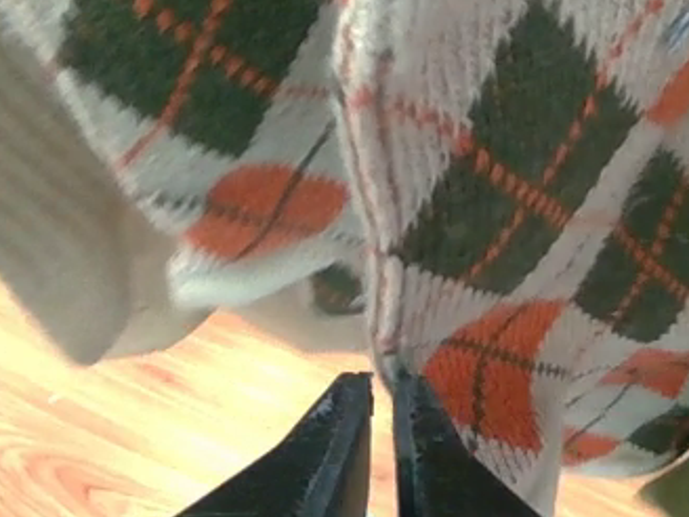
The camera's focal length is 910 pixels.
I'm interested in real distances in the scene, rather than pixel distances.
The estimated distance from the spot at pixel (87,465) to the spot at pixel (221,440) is 0.071 m.
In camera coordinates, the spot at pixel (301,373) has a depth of 0.471 m.
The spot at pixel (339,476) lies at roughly 0.100 m from the camera.
